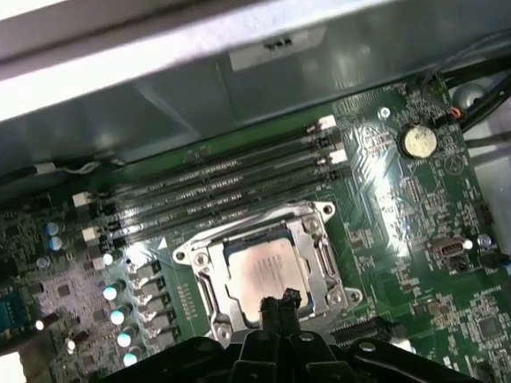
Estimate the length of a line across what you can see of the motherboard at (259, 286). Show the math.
Real span ~ 28.3 cm
Opposite edges: (49, 344), (492, 223)
Span in pixels = sqrt((492 - 49)**2 + (344 - 223)**2) = 459 px
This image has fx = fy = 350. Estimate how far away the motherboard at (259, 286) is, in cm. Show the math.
Depth = focal length * real span / span in pixels = 350 * 28.3 / 459 = 21.6 cm
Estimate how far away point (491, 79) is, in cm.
23.7
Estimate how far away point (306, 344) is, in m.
0.104
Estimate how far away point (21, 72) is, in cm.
6.8
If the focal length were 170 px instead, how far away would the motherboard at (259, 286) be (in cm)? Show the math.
Depth = focal length * real span / span in pixels = 170 * 28.3 / 459 = 10.5 cm
